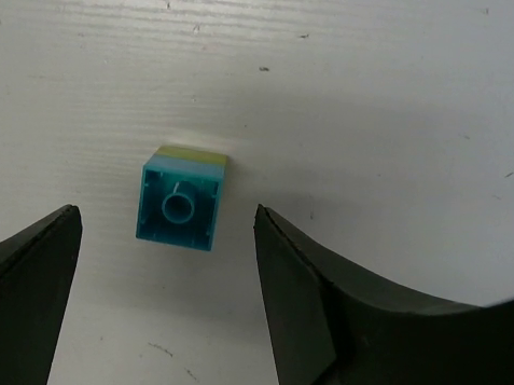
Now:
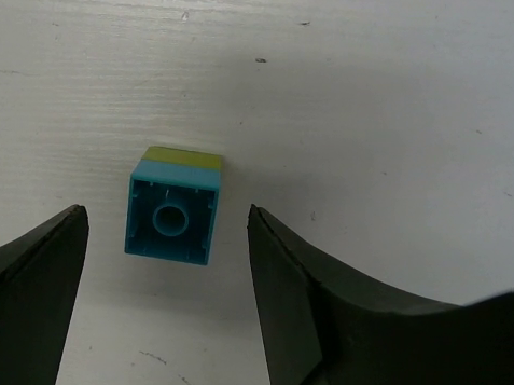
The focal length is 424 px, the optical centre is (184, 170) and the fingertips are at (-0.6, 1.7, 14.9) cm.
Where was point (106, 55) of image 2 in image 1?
[125, 63]
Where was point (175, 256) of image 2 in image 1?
[181, 242]
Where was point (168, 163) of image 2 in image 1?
[177, 158]
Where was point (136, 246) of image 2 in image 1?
[146, 231]
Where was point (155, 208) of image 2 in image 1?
[164, 197]
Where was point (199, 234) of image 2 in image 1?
[204, 222]
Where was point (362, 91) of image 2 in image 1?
[357, 98]
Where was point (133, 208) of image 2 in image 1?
[144, 196]
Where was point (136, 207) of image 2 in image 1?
[147, 196]
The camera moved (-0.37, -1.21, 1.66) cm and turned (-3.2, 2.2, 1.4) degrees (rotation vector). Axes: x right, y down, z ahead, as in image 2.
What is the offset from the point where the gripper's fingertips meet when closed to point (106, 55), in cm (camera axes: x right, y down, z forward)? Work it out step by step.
In image 1: (125, 63)
Lens distortion: small
Corrected for the turn = (125, 63) rotated by (3.2, -2.2, -1.4) degrees = (104, 38)
Disparity in y = 38 - 55 = -17 px
Pixels from centre = 38 - 170 = -132 px
Depth = (focal length × move down - pixels from centre × move ahead) / disparity = (424 × (-1.21) - (-132) × 1.66) / (-17) = (-513.04 - (-219.12)) / (-17) = -293.92 / (-17) = 17.3 cm
Right of the camera = (x - centre x) × depth / focal length = (106 - 184) × 17.3 / 424 = -3.2 cm
Down from the camera = (y - centre y) × depth / focal length = (55 - 170) × 17.3 / 424 = -4.7 cm
From the fingertips = (right, down, depth) - fingertips = (-3.2, -4.7, 17.3) - (-0.6, 1.7, 14.9) = (-2.6, -6.4, 2.4) cm
Between the fingers? no
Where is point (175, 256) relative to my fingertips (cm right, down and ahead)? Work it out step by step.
In image 1: (181, 242)
Lens distortion: small
Corrected for the turn = (181, 242) rotated by (3.2, -2.2, -1.4) degrees = (166, 218)
Disparity in y = 218 - 256 = -38 px
Pixels from centre = 218 - 170 = 48 px
Depth = (focal length × move down - pixels from centre × move ahead) / disparity = (424 × (-1.21) - 48 × 1.66) / (-38) = (-513.04 - 79.68) / (-38) = -592.72 / (-38) = 15.6 cm
Right of the camera = (x - centre x) × depth / focal length = (175 - 184) × 15.6 / 424 = -0.3 cm
Down from the camera = (y - centre y) × depth / focal length = (256 - 170) × 15.6 / 424 = 3.2 cm
From the fingertips = (right, down, depth) - fingertips = (-0.3, 3.2, 15.6) - (-0.6, 1.7, 14.9) = (0.3, 1.5, 0.7) cm
Between the fingers? maybe
